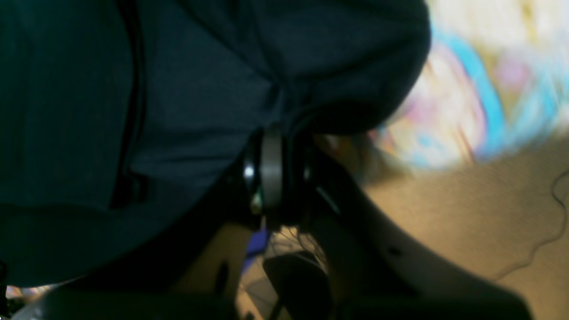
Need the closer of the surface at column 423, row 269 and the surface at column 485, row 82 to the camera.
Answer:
the surface at column 423, row 269
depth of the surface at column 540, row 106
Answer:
8.0 centimetres
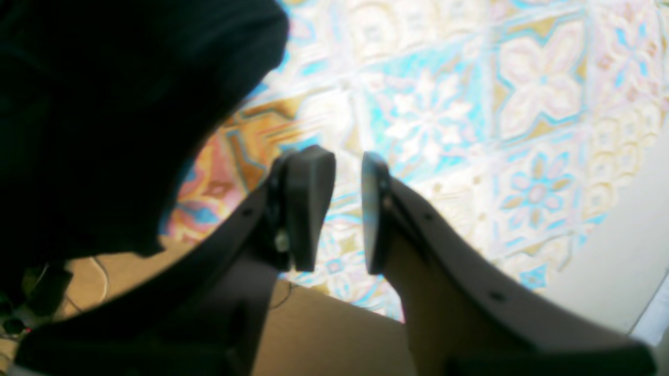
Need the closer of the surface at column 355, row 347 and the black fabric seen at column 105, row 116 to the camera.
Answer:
the black fabric seen at column 105, row 116
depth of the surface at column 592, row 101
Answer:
22.5 centimetres
